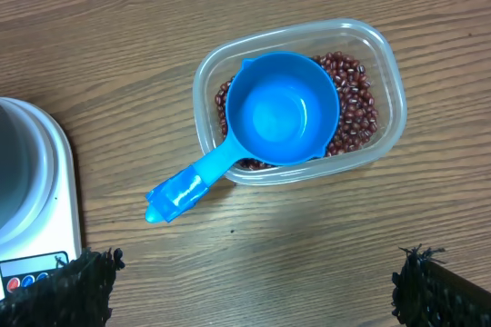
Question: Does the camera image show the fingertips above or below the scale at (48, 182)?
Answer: In the camera image, the fingertips are below the scale at (48, 182).

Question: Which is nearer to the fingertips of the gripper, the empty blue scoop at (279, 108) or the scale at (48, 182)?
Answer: Pretty sure it's the empty blue scoop.

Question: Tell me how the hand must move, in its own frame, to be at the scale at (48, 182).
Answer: Shift 0.195 m to the left, 0.058 m down and 0.165 m forward.

